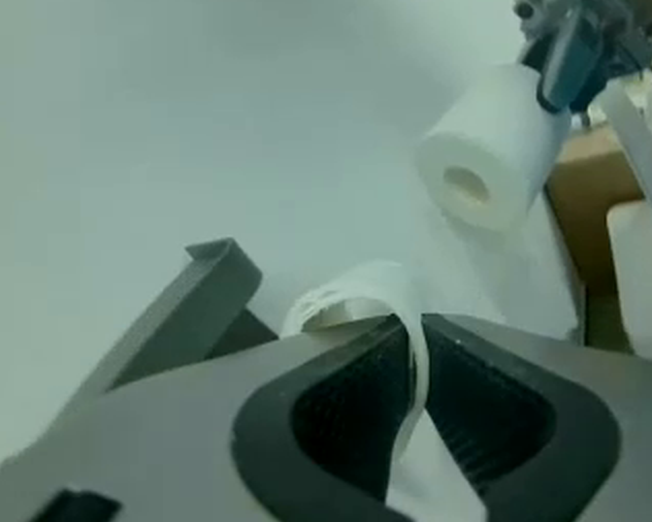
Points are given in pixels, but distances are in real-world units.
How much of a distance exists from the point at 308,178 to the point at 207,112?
0.095m

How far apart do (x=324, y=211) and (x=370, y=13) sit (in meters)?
0.286

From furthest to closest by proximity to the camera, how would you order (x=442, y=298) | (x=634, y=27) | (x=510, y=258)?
(x=510, y=258)
(x=442, y=298)
(x=634, y=27)

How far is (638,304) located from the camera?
1.345 feet

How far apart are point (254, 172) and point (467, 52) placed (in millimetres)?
546

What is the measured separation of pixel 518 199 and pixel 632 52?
181 mm

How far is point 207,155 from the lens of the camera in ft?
0.688

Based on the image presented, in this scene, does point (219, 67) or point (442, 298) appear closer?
point (219, 67)

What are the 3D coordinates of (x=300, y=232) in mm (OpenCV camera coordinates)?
(-21, -22, 252)

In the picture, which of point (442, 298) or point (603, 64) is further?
point (442, 298)

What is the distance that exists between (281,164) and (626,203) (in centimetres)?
79.6

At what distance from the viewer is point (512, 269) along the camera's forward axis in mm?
487

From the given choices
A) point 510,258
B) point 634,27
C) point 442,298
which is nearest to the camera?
point 634,27

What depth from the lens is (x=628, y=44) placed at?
134 millimetres

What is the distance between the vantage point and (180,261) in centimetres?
19.9

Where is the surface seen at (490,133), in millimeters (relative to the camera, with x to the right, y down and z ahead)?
(99, -76, 161)

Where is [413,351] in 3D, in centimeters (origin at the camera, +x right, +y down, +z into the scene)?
(2.9, 3.3, 10.9)

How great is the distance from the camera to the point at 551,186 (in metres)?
0.621

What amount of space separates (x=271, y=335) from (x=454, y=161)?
6.75 inches

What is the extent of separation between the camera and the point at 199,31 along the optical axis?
0.199 metres

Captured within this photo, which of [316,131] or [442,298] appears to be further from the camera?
[442,298]

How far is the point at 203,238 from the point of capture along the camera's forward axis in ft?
0.683

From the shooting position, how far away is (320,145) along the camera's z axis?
26.8cm
